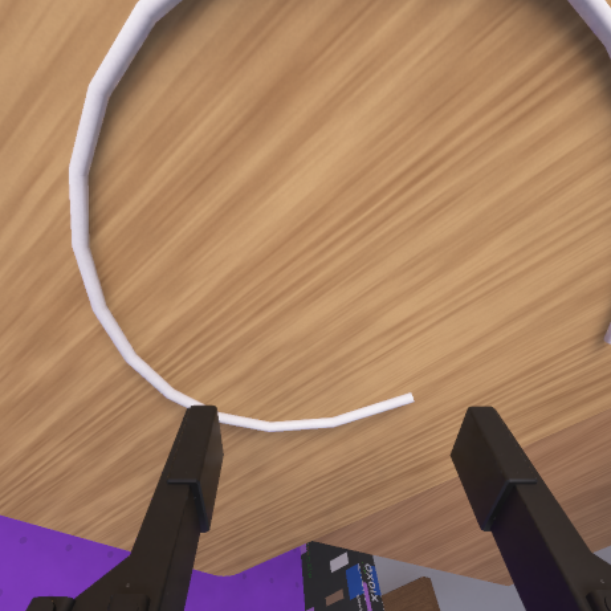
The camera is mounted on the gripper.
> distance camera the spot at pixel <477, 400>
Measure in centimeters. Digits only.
17.3
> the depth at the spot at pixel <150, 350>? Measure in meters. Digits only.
0.135
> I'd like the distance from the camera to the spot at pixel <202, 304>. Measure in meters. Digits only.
0.125
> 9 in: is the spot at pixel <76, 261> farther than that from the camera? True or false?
False
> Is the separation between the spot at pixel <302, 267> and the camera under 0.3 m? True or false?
True
